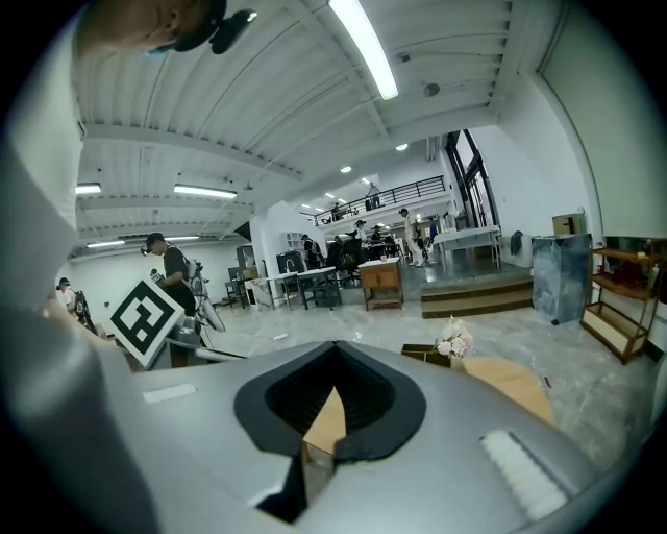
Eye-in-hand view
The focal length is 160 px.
[request] Distance of the spot at [427, 350] from camera < 0.7 m?
[reply] Yes
[request] What's the z-distance of the spot at [254, 341] from the camera (meters)?
[reply] Approx. 1.96 m
[request] At what distance from the camera does the spot at [317, 294] appear (meters)?
[reply] Approx. 3.31 m
[request] What's the z-distance of the spot at [302, 289] from the camera (meters)?
[reply] Approx. 3.23 m
[request] Which one is closer to the lens, the spot at [339, 252] or the spot at [293, 127], in this image?
[reply] The spot at [293, 127]
